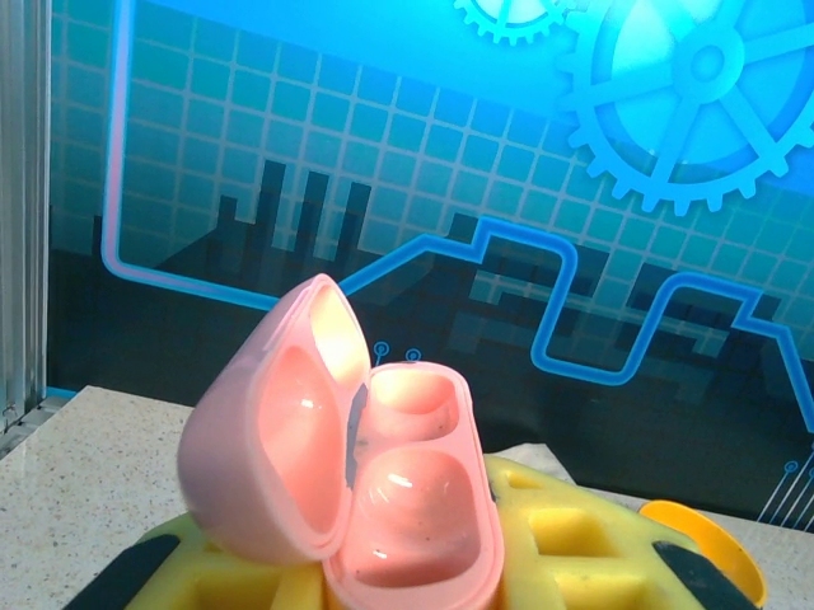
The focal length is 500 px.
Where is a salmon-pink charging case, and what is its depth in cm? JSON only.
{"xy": [323, 458], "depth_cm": 6.8}
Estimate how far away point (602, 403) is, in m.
0.593
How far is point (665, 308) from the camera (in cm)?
55.5
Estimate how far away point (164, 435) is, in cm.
51.7
